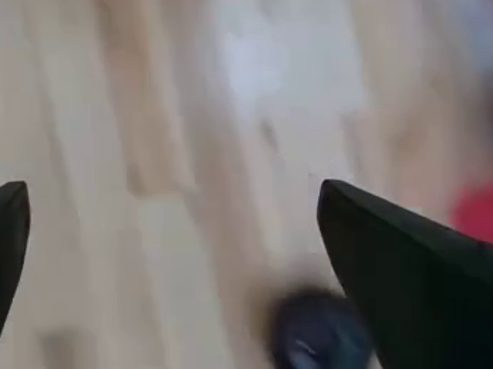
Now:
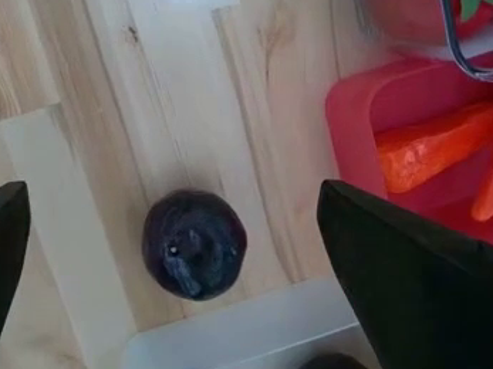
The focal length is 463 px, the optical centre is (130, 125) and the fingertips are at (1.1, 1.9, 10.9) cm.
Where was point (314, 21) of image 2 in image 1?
[443, 134]
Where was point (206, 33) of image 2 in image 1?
[336, 136]
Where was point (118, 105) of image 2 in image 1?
[248, 196]
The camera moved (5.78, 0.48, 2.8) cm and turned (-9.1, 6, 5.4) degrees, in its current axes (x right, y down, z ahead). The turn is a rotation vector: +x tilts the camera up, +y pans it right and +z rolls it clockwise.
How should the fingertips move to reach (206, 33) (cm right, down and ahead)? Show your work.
Same point in image 1: (336, 136)
Lens distortion: small
With the camera's turn undone = (336, 136) rotated by (9.1, -6, -5.4) degrees = (279, 46)
Parallax in x = 279 - 206 = 73 px
Pixels from centre = 279 - 130 = 149 px
Depth = (focal length * move right - pixels from centre * move ahead) / parallax = (463 * 5.78 - 149 * 2.8) / 73 = (2676.14 - 417.2) / 73 = 2258.94 / 73 = 30.9 cm
Right of the camera = (x - centre x) * depth / focal length = (206 - 130) * 30.9 / 463 = 5.1 cm
Down from the camera = (y - centre y) * depth / focal length = (33 - 125) * 30.9 / 463 = -6.1 cm
Offset = (right, down, depth) - fingertips = (5.1, -6.1, 30.9) - (1.1, 1.9, 10.9) = (4.0, -8.0, 20.0) cm
Would the fingertips close on that exact spot? no
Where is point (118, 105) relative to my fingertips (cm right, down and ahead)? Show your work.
Same point in image 1: (248, 196)
Lens distortion: small
With the camera's turn undone = (248, 196) rotated by (9.1, -6, -5.4) degrees = (199, 112)
Parallax in x = 199 - 118 = 81 px
Pixels from centre = 199 - 130 = 69 px
Depth = (focal length * move right - pixels from centre * move ahead) / parallax = (463 * 5.78 - 69 * 2.8) / 81 = (2676.14 - 193.2) / 81 = 2482.94 / 81 = 30.7 cm
Right of the camera = (x - centre x) * depth / focal length = (118 - 130) * 30.7 / 463 = -0.8 cm
Down from the camera = (y - centre y) * depth / focal length = (105 - 125) * 30.7 / 463 = -1.3 cm
Offset = (right, down, depth) - fingertips = (-0.8, -1.3, 30.7) - (1.1, 1.9, 10.9) = (-1.9, -3.2, 19.8) cm
Would the fingertips close on that exact spot? no
